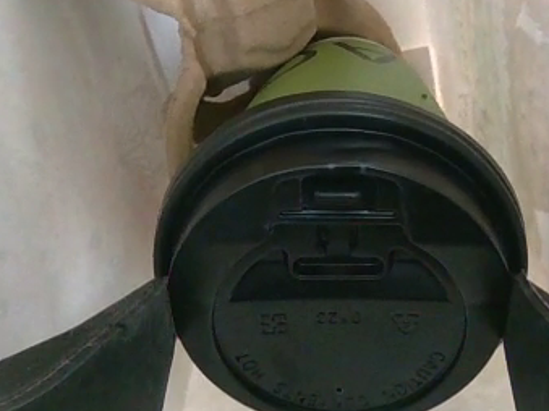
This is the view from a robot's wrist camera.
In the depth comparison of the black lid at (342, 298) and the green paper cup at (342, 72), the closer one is the black lid.
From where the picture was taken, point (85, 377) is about 96 millimetres away.
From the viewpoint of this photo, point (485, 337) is 140 millimetres away.
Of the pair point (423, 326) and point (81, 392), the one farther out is point (423, 326).
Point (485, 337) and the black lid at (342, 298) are 34 millimetres apart.
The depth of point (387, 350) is 145 millimetres.
